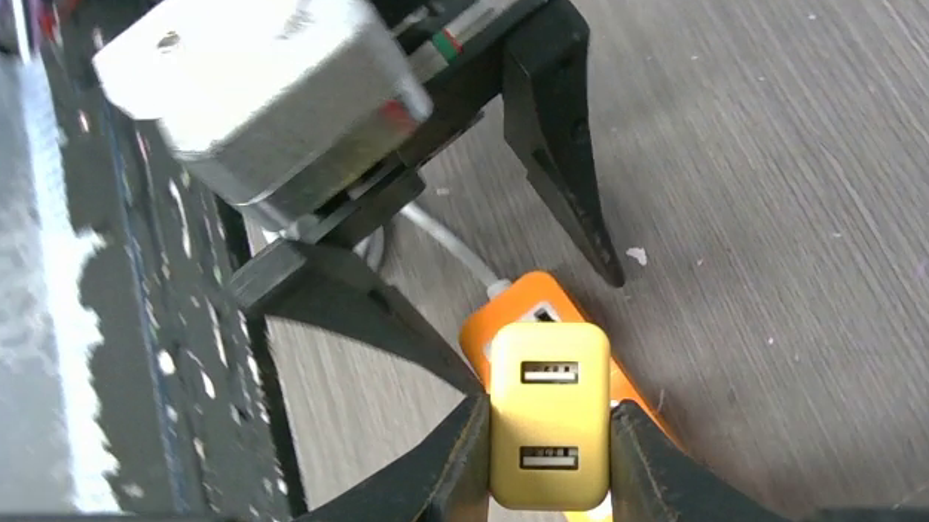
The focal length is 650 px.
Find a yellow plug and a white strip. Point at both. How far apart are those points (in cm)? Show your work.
Yellow plug: pixel (549, 356), depth ~ 13.6 cm
White strip: pixel (67, 247), depth ~ 38.9 cm
Gap in the image plane ~ 30.5 cm
Depth gap = 38.9 - 13.6 = 25.3 cm
Total distance = sqrt(gap in the image plane**2 + depth gap**2) = sqrt(30.5**2 + 25.3**2) = 39.6 cm
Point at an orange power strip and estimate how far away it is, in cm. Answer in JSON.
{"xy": [535, 299], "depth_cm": 26.0}
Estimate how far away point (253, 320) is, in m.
0.343
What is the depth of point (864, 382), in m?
0.248
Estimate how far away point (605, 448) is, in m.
0.135
